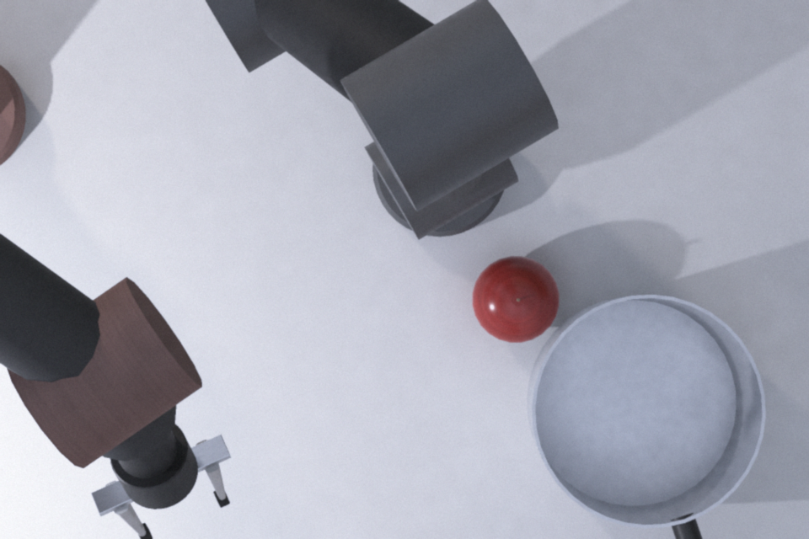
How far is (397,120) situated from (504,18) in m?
0.66

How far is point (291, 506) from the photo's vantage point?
1755 mm

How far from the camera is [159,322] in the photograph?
127.2cm

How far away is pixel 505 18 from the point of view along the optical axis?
1757 mm

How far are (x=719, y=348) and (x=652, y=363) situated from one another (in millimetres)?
62

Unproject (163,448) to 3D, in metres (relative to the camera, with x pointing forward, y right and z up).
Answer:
(1.346, -0.169, -0.125)

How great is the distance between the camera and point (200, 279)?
1.76 metres

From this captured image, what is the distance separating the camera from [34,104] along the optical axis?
1.76 metres

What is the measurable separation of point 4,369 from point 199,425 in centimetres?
18.5

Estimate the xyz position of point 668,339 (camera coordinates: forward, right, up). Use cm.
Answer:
(175.2, 24.1, -6.4)

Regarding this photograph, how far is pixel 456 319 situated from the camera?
175.6 centimetres

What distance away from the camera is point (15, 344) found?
1.20 meters

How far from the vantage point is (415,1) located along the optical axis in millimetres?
1757

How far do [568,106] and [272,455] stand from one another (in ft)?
1.37

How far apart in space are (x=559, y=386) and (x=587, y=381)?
0.03 metres

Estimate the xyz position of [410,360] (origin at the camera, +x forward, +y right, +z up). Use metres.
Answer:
(1.756, 0.006, -0.083)

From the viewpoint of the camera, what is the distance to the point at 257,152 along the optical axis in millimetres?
1757

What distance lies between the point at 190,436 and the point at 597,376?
1.230 feet
